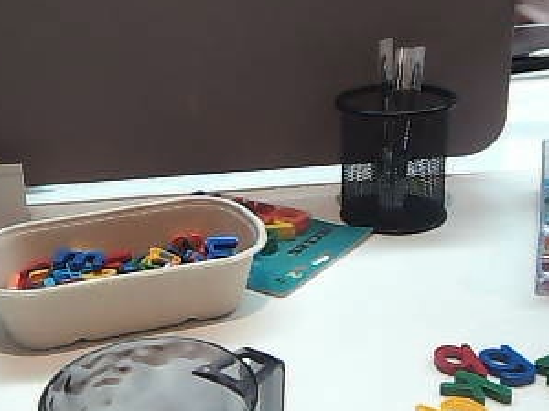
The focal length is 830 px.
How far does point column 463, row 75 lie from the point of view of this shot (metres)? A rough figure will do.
0.73 m
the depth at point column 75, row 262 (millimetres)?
542 mm
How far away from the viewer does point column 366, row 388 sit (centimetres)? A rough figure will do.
46 cm
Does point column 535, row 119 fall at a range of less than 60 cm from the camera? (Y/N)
N
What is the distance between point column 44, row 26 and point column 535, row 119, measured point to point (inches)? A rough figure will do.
21 in
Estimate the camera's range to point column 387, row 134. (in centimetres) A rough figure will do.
64 cm
